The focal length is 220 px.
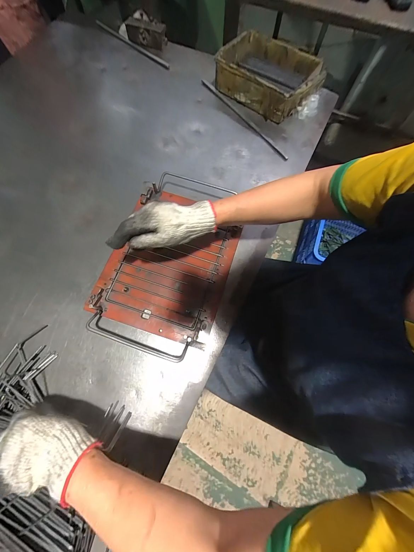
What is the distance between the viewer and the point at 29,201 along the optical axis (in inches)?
19.66

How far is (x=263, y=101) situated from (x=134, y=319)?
63.0cm

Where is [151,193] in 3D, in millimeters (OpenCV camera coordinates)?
(-125, -189, 491)

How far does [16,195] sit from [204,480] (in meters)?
1.21

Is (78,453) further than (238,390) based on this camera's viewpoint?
No

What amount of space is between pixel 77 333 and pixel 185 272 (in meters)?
0.24

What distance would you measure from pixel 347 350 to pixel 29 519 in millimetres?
484

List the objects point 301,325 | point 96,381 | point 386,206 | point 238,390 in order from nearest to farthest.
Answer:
point 386,206
point 301,325
point 96,381
point 238,390

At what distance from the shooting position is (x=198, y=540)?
0.655 feet

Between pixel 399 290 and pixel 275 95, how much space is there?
561mm

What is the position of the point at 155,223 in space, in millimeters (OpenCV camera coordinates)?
(-75, -77, 317)

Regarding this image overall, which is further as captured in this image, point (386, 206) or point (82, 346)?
point (82, 346)

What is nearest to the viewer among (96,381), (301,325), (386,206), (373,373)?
(373,373)

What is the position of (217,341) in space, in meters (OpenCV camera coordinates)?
(0.021, 0.127, 0.420)

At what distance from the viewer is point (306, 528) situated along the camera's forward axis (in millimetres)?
169

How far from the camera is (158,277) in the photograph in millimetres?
439

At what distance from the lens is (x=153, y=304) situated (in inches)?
16.63

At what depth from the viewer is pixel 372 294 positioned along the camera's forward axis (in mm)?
231

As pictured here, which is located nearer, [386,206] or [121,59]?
[386,206]

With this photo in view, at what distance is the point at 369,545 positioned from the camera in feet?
0.46

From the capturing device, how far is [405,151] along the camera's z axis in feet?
0.80

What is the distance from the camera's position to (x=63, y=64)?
72.6 cm

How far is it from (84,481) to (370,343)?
34.5cm
